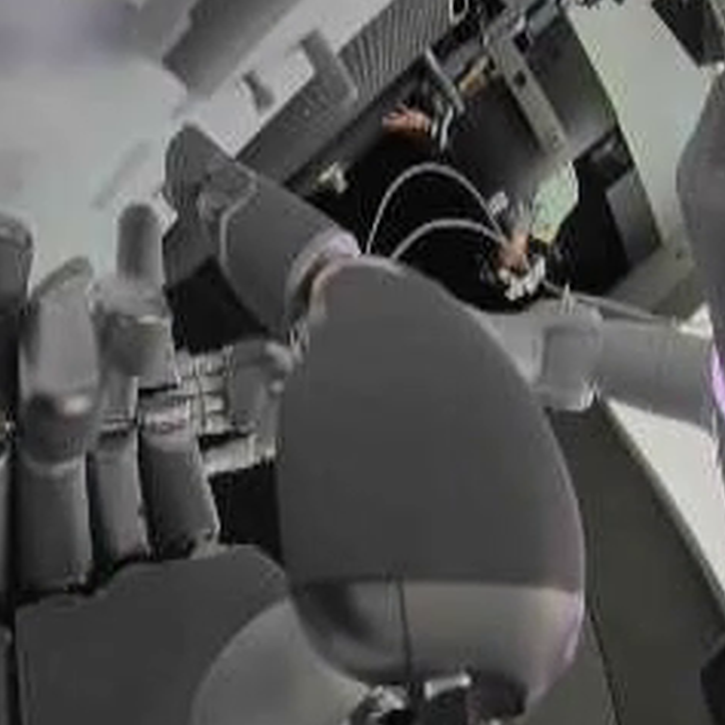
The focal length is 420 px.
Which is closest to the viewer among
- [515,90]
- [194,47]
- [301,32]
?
[194,47]

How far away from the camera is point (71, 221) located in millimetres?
180

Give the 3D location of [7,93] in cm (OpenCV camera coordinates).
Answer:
(-10.1, -6.5, 7.8)

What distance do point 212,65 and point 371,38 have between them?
31.2 centimetres

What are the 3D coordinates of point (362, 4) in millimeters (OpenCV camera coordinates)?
(14, -205, 258)

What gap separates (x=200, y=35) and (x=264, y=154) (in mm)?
348

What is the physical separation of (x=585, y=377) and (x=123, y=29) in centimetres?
56.0

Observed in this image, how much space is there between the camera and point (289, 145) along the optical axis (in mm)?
492

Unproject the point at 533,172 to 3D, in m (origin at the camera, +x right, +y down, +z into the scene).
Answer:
(0.585, -0.469, 1.278)

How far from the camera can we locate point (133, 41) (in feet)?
0.360

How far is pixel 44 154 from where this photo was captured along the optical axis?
0.381 feet

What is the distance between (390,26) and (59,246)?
0.359 metres

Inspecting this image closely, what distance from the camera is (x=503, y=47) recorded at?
1135 millimetres

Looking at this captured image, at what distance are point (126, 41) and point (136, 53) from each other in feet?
0.034

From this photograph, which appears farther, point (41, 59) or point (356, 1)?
point (356, 1)

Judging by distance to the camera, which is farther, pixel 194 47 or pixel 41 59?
pixel 194 47

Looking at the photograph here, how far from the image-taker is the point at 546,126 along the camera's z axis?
1.181 meters

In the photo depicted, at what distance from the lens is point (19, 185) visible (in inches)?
4.57

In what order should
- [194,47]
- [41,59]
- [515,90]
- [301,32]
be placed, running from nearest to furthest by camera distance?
[41,59], [194,47], [301,32], [515,90]

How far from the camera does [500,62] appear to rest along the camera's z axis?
1.152 m

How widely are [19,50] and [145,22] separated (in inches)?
1.79

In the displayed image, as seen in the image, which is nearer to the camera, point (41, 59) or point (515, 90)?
point (41, 59)

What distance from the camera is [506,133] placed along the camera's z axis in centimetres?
123.1
